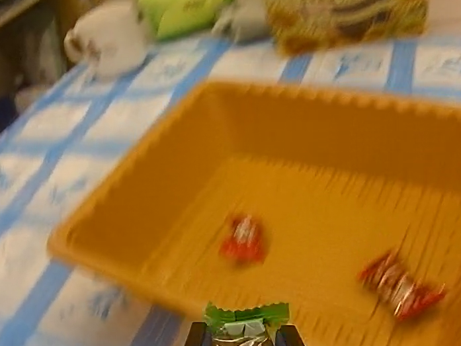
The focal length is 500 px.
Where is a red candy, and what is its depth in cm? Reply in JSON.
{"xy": [245, 245], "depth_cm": 34.6}
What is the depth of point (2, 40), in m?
1.346
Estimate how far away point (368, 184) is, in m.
0.379
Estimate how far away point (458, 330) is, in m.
0.229
